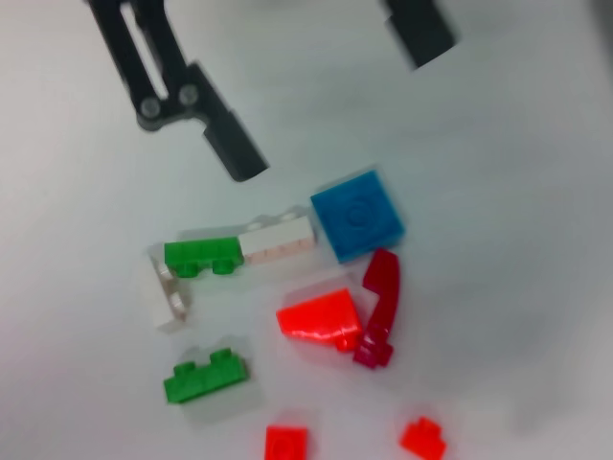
**Question:** hey, quick one: which side does the green block @ (192, 382) need to scoot toward to be centred horizontally in the picture?
[A] right [B] left
**Answer:** [A]

**Question:** Which direction, right or left, would a robot push the green block @ (192, 382) to get it to the blue block @ (356, 213)?
[A] right [B] left
**Answer:** [A]

**Question:** Is the blue block @ (356, 213) too wide for the fingers, given they open to 2cm?
[A] No [B] Yes
**Answer:** [B]

**Question:** Ignoring left and right, is the green block @ (192, 382) up or down from the blue block @ (356, 213) in the picture?
[A] down [B] up
**Answer:** [A]

